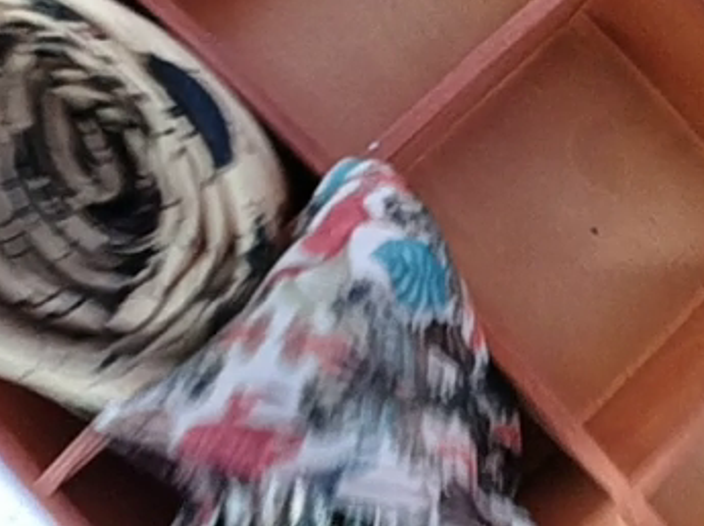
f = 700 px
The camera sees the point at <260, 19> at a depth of 18cm.
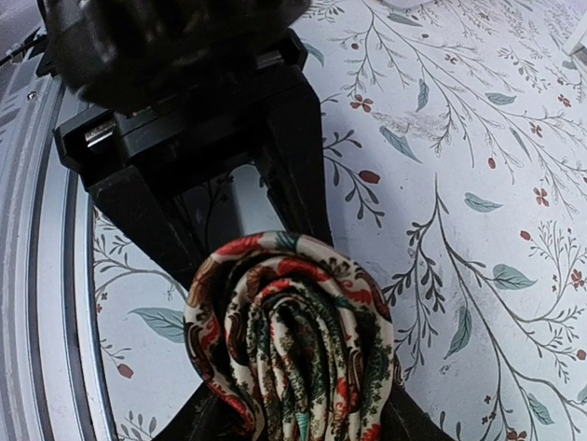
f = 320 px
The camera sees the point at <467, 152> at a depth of 17cm.
